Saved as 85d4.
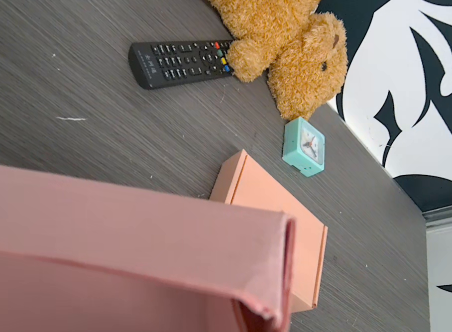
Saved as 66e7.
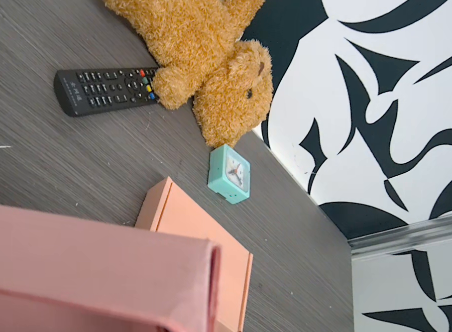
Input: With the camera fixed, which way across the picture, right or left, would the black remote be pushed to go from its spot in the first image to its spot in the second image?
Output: left
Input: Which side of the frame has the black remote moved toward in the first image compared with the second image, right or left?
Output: right
